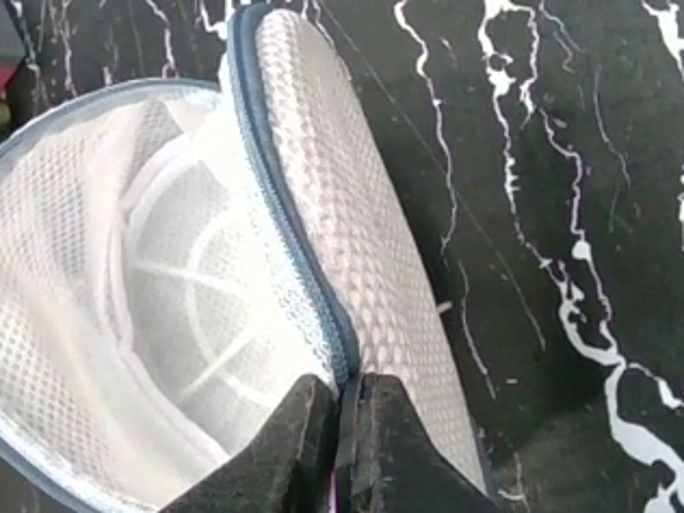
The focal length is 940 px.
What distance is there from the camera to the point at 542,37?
33.1 cm

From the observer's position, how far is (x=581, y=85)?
0.323 meters

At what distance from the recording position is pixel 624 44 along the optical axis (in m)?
0.312

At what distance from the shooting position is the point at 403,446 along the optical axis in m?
0.107

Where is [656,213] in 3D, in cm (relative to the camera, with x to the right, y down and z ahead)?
(10.5, -1.4, 30.9)

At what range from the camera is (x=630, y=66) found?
1.021 ft

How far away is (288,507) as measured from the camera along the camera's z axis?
9.2 centimetres

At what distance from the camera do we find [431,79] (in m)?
0.362

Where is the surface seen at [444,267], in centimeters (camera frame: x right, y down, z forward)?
(4.0, 0.4, 36.4)

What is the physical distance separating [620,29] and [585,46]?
0.013 meters

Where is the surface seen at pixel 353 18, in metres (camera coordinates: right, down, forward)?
(0.005, -0.096, 0.383)

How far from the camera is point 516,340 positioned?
34.6 centimetres

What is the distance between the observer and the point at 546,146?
1.092 feet
